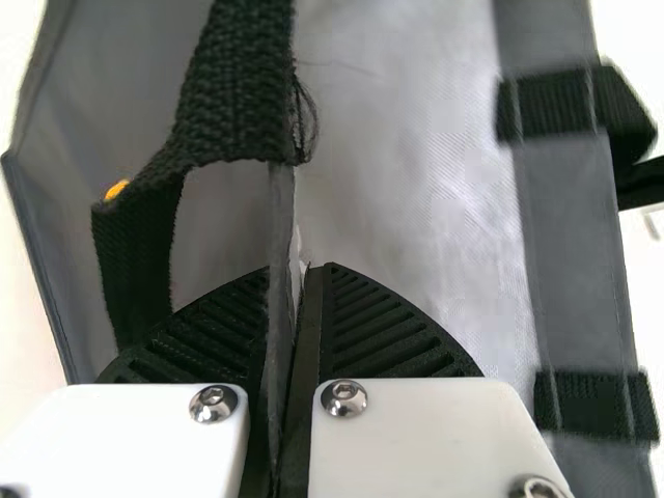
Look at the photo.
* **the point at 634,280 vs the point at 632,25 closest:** The point at 632,25.
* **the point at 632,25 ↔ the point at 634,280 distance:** 7.8 in.
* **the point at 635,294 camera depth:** 13.6 in.
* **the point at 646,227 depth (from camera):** 12.4 in.
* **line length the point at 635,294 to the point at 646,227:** 2.6 in.
